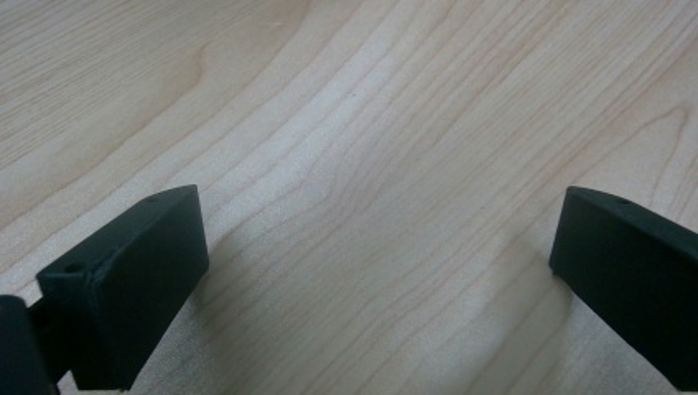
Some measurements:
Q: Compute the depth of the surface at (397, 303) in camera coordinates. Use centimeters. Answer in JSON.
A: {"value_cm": 8.4}
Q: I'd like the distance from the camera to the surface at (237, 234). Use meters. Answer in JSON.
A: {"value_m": 0.091}
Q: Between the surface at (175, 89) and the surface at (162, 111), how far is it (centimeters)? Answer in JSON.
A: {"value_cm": 0.9}
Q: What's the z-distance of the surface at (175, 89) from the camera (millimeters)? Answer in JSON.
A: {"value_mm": 110}
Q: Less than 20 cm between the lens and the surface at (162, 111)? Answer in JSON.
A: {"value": true}
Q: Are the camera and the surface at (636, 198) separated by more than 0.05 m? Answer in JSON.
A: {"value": true}
